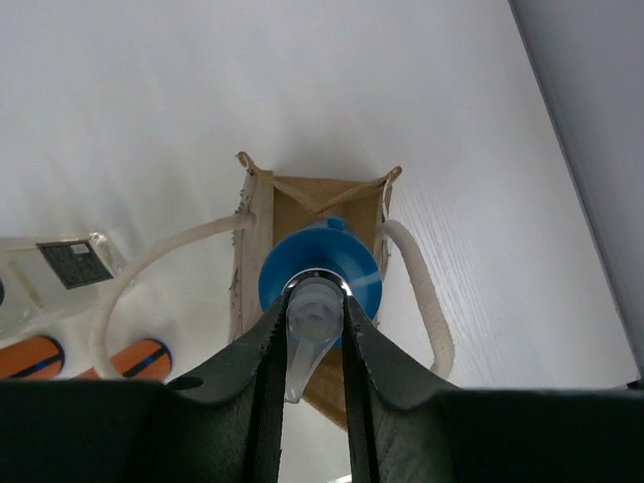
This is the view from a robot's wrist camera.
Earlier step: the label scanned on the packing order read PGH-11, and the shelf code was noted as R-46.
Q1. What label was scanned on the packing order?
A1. PGH-11

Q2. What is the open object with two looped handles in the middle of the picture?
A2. It is a bag with a brown inside.

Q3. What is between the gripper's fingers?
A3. A pale grey object with a rounded end is between the fingers.

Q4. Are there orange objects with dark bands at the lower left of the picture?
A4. Yes, there are two orange objects with dark bands there.

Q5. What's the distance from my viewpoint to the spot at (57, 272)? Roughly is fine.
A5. I'd estimate 36 centimeters.

